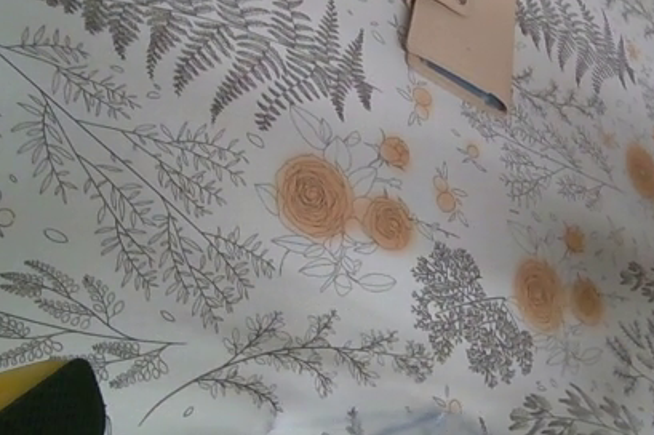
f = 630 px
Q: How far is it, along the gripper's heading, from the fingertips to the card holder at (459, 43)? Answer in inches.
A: Roughly 11 in ahead of the tips.
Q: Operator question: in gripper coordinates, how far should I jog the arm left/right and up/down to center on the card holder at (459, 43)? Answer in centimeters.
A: It's 4 cm to the right and 3 cm down in the gripper's frame.
